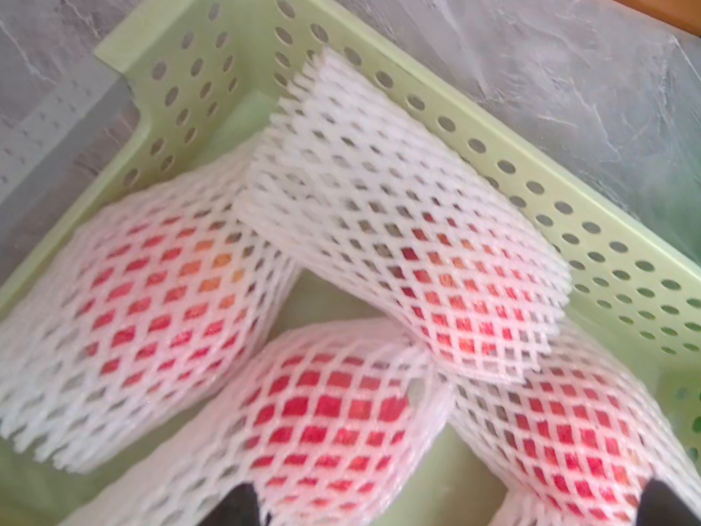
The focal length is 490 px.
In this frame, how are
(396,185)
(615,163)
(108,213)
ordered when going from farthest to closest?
1. (615,163)
2. (108,213)
3. (396,185)

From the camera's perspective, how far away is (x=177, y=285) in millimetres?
175

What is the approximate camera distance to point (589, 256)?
0.208 metres

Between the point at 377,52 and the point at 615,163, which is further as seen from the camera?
the point at 615,163

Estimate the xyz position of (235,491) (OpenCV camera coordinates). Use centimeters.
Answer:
(-2.0, 3.9, 9.8)

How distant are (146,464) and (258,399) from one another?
0.038 meters

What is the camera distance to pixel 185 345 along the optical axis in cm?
17.6

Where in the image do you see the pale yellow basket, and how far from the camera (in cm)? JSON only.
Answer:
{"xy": [593, 248], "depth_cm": 20.3}

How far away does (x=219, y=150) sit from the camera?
0.813 ft

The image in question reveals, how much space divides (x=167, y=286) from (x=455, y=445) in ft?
0.476

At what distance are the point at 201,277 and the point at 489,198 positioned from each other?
0.341 feet

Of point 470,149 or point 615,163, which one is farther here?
point 615,163

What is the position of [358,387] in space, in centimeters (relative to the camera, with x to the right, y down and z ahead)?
(0.4, 4.0, 17.4)

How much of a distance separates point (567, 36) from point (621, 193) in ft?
0.347

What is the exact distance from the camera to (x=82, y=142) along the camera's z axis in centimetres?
16.7

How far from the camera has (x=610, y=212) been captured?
7.06 inches

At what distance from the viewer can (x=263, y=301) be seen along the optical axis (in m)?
0.186

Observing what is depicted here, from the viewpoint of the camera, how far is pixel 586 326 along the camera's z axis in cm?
25.5
